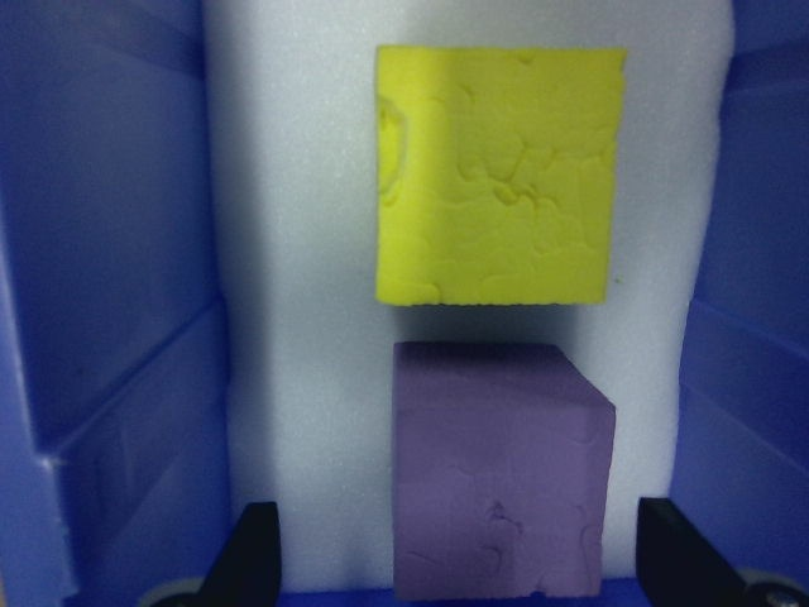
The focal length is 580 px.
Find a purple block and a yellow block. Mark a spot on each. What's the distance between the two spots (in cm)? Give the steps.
Purple block: at (503, 441), depth ~ 16.0 cm
Yellow block: at (498, 135), depth ~ 13.9 cm
Offset across the image ~ 7.8 cm
Depth offset = 16.0 - 13.9 = 2.1 cm
Distance = sqrt(offset across the image**2 + depth offset**2) = sqrt(7.8**2 + 2.1**2) = 8.1 cm
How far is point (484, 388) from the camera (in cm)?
17.1
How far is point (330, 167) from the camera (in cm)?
19.7
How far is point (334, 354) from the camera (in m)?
0.213
